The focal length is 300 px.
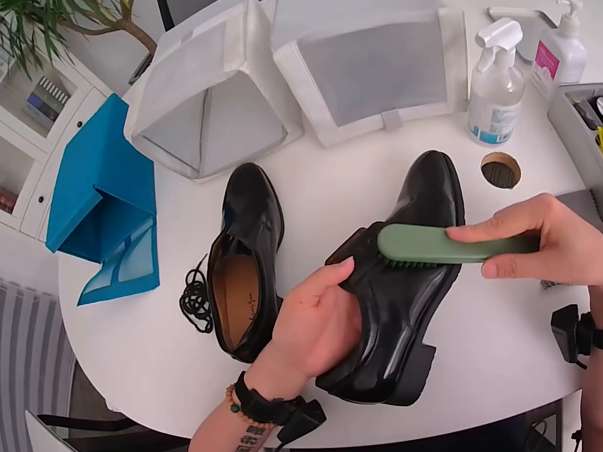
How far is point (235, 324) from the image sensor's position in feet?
1.192

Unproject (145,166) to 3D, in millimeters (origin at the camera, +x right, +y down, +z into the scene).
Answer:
(-344, -131, 585)

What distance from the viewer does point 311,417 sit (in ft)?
0.891

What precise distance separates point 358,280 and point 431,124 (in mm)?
280

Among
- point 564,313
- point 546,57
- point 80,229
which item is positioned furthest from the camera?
point 80,229

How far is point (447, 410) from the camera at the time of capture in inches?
10.50

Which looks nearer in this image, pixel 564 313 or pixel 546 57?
pixel 564 313

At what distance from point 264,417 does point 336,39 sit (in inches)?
16.96

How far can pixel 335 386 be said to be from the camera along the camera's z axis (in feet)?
0.860

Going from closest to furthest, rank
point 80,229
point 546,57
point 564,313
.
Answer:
point 564,313 < point 546,57 < point 80,229

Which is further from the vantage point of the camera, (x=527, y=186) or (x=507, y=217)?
(x=527, y=186)

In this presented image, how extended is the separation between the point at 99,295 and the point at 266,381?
43.0 centimetres

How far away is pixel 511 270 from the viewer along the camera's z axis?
0.201 meters

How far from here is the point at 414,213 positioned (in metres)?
0.307

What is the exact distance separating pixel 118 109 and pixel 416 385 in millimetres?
733

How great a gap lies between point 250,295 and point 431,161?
279mm

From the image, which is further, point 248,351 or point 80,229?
point 80,229

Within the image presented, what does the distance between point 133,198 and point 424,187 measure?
20.13 inches

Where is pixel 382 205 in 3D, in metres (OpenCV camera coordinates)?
(0.108, -0.028, 0.391)

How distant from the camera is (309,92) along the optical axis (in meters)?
0.354

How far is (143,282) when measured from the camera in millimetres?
504

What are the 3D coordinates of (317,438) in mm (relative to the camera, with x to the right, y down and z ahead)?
(11, 270, 314)

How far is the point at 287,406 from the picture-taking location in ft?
0.955
